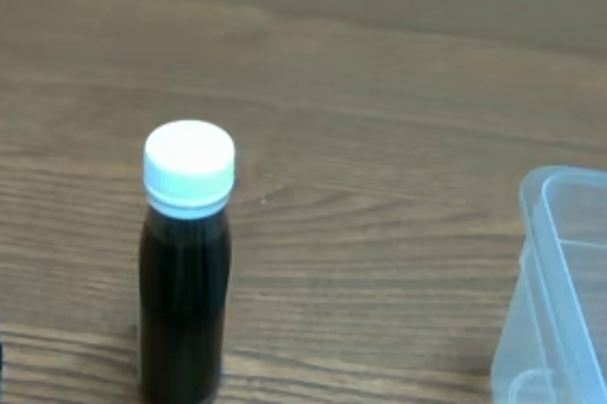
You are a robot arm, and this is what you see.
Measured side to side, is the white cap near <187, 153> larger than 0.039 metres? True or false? False.
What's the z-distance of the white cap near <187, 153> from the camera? 0.226 metres.
